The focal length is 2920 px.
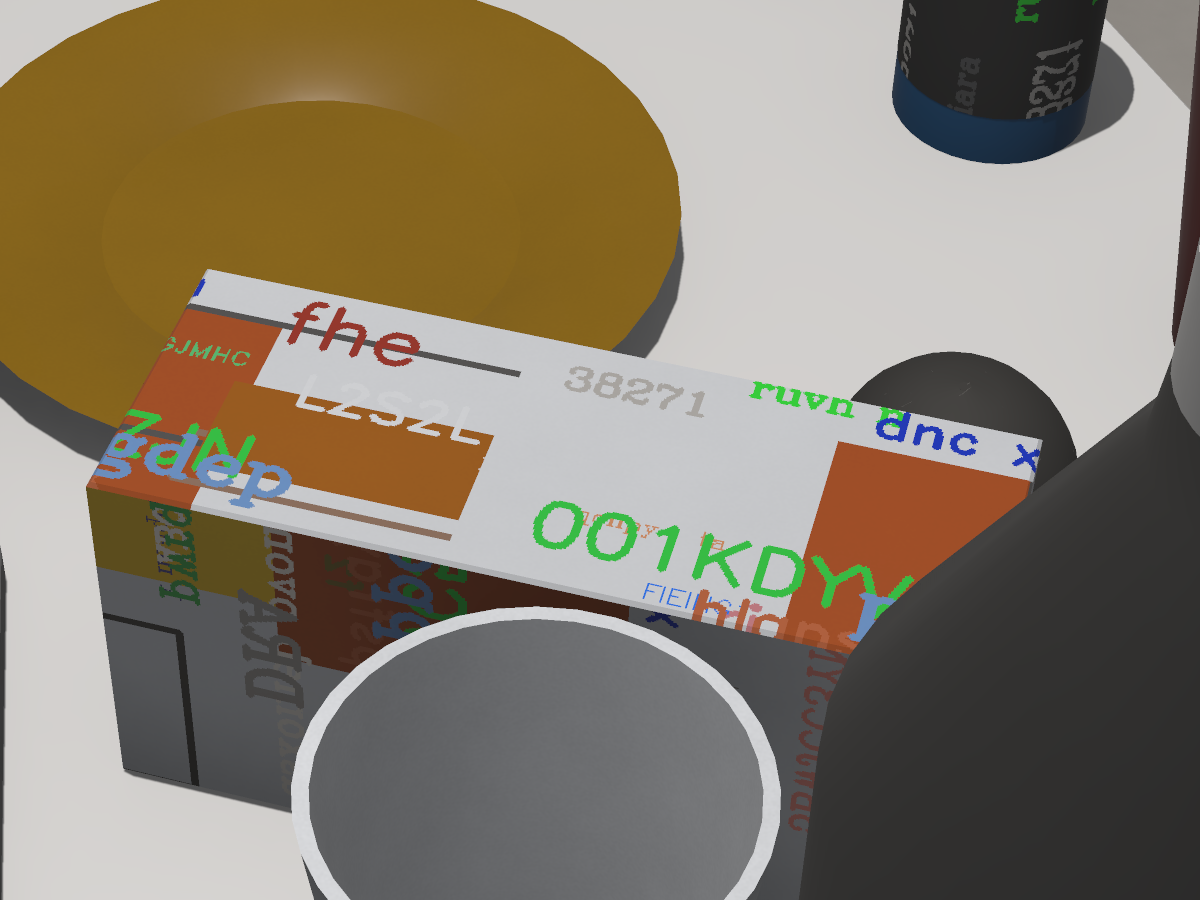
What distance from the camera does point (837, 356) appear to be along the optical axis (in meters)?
0.718

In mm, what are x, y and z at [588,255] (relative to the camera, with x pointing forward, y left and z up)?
(725, 3, 48)

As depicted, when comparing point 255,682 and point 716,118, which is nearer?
point 255,682

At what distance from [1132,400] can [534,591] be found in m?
0.221

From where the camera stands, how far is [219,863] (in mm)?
603

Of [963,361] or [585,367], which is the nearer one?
[585,367]

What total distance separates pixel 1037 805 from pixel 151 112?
0.513m

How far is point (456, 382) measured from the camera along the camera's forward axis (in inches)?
22.89

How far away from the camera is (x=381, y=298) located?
2.369ft

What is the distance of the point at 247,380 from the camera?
58.0cm

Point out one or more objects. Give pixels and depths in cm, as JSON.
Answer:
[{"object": "plate", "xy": [319, 178], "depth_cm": 75.4}]

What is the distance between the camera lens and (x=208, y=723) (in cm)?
60.0

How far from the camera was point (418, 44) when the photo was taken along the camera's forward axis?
78.4cm

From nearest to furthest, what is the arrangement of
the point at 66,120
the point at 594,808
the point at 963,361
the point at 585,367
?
the point at 594,808, the point at 585,367, the point at 963,361, the point at 66,120

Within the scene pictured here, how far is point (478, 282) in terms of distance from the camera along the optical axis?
72.7 centimetres

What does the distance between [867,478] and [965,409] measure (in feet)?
0.217

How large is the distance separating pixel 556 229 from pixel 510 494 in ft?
0.619

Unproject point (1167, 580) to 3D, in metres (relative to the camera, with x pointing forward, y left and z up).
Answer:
(0.284, -0.055, -0.013)
